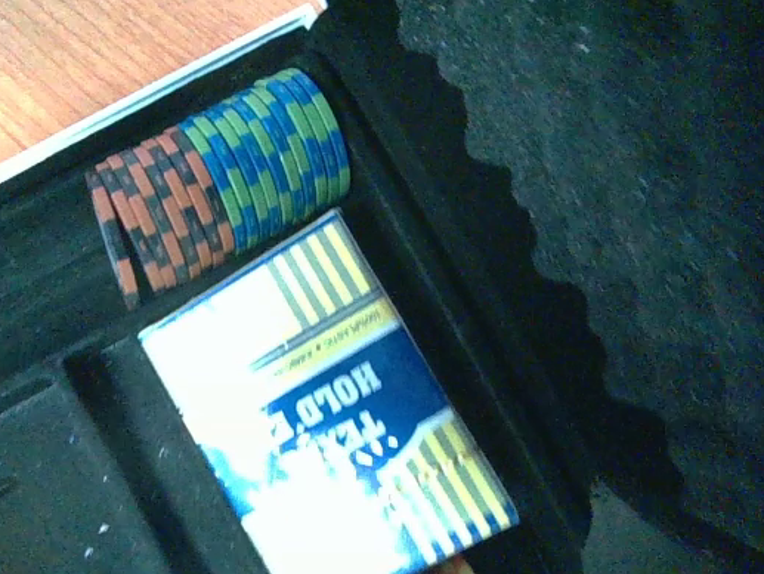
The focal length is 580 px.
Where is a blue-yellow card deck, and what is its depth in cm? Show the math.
Position in the image: (350, 468)
Edge pixels: (224, 486), (426, 365)
Span in pixels = √((426 - 224)² + (486 - 365)²) = 235 px
Physical span ≈ 6.3 cm
Depth = focal length × physical span / span in pixels = 580 × 6.3 / 235 = 15.5 cm
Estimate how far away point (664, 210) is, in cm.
8.9
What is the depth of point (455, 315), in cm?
14.6
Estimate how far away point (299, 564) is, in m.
0.153
